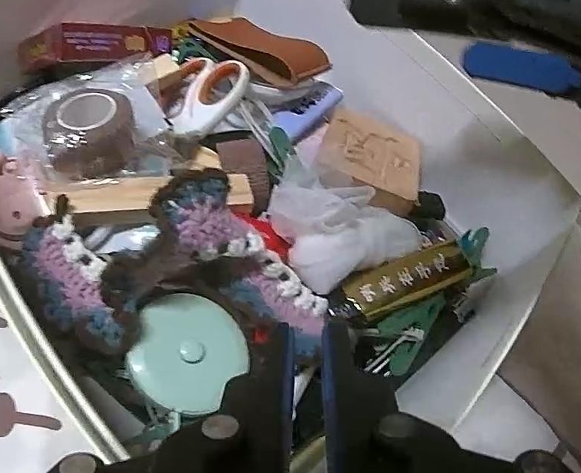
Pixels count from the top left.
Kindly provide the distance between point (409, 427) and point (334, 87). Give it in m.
about 0.267 meters
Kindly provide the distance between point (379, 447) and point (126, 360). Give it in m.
about 0.111 meters
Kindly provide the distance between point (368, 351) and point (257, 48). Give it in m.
about 0.190 meters
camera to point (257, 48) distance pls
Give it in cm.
about 26.9 centimeters
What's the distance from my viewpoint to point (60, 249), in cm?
about 17.6 centimeters
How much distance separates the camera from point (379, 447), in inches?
about 3.0 inches
